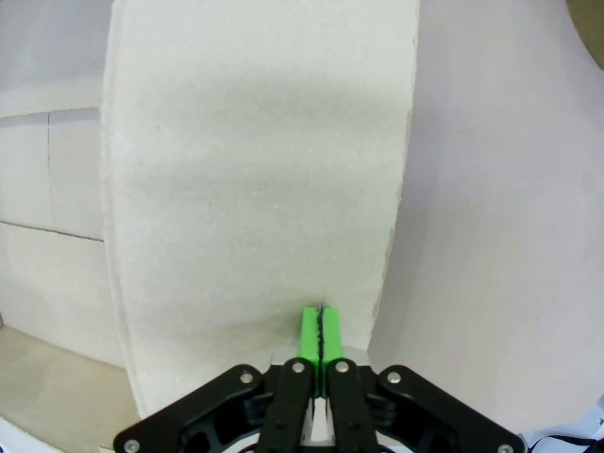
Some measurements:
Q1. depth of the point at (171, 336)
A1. ~128 mm.

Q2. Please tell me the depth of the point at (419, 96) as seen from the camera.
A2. ~187 mm.

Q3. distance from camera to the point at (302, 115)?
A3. ~103 mm.

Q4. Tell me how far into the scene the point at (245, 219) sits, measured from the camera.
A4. ~114 mm.

